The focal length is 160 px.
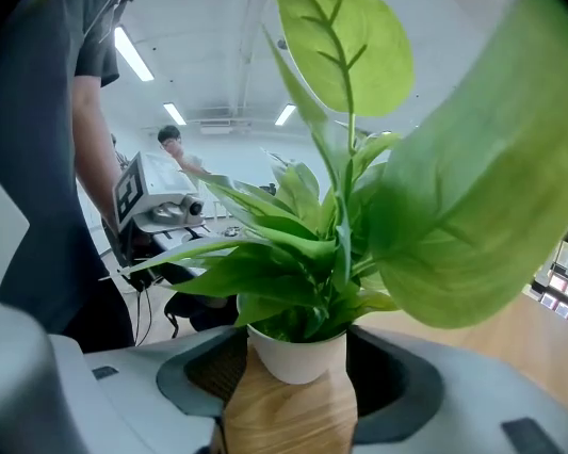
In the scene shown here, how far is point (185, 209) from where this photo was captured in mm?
195

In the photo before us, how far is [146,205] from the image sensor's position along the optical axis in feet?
0.47

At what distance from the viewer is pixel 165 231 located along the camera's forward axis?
160mm

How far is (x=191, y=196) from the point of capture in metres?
0.20
